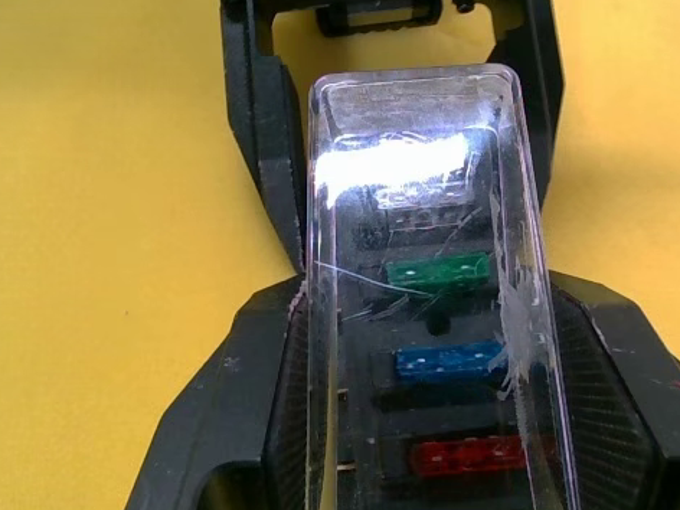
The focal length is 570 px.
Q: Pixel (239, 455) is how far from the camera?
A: About 6.1 cm.
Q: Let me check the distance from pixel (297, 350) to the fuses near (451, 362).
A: roughly 2.4 cm
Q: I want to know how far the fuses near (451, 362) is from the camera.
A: Depth: 8.8 cm.
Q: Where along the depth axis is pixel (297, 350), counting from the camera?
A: The depth is 8.2 cm.
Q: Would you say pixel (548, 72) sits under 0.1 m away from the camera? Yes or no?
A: No.
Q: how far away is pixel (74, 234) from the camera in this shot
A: Maybe 14.1 cm.
